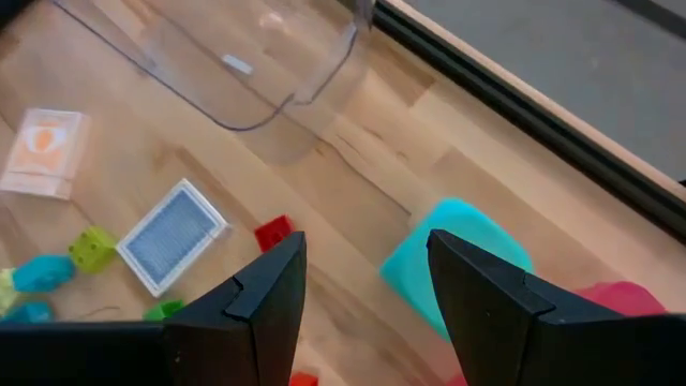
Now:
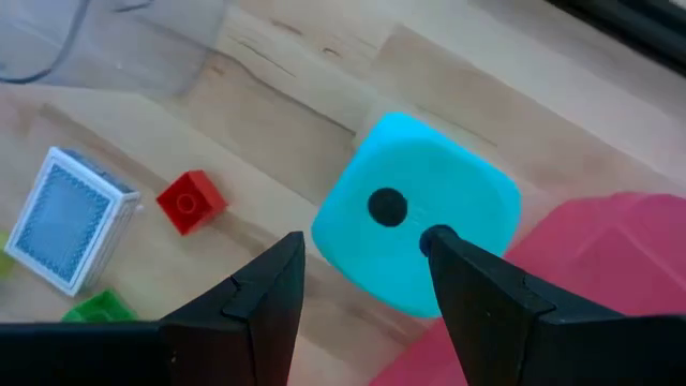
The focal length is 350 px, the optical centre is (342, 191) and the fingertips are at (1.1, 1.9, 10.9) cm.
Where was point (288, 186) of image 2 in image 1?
[354, 245]
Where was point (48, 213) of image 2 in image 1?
[163, 226]
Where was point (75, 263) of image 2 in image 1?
[170, 268]
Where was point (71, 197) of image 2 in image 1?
[185, 217]
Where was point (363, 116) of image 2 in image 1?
[419, 202]
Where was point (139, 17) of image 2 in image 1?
[281, 109]
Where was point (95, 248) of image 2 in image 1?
[190, 259]
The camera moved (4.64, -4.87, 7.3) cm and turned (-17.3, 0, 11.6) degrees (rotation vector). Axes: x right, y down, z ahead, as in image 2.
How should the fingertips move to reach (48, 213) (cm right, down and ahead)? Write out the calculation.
Same point in image 1: (163, 226)
Lens distortion: small
With the camera's turn undone = (163, 226) rotated by (17.3, 0, -11.6) degrees = (163, 156)
Parallax in x = 163 - 48 = 115 px
Pixels from centre = 163 - 342 = -179 px
Depth = (focal length * move right - pixels from centre * move ahead) / parallax = (350 * 4.64 - (-179) * 7.3) / 115 = (1624 - (-1306.7)) / 115 = 2930.7 / 115 = 25.5 cm
Right of the camera ≈ -21.7 cm
Down from the camera ≈ 1.6 cm
Offset = (right, down, depth) - fingertips = (-21.7, 1.6, 25.5) - (1.1, 1.9, 10.9) = (-22.8, -0.3, 14.6) cm
If I closed now, would that point be between the fingertips? no
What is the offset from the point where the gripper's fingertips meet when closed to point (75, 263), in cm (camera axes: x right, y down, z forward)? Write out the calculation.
Same point in image 1: (170, 268)
Lens distortion: small
With the camera's turn undone = (170, 268) rotated by (17.3, 0, -11.6) degrees = (184, 194)
Parallax in x = 184 - 75 = 109 px
Pixels from centre = 184 - 342 = -158 px
Depth = (focal length * move right - pixels from centre * move ahead) / parallax = (350 * 4.64 - (-158) * 7.3) / 109 = (1624 - (-1153.4)) / 109 = 2777.4 / 109 = 25.5 cm
Right of the camera ≈ -19.8 cm
Down from the camera ≈ 5.3 cm
Offset = (right, down, depth) - fingertips = (-19.8, 5.3, 25.5) - (1.1, 1.9, 10.9) = (-20.9, 3.4, 14.6) cm
If I closed now, would that point be between the fingertips? no
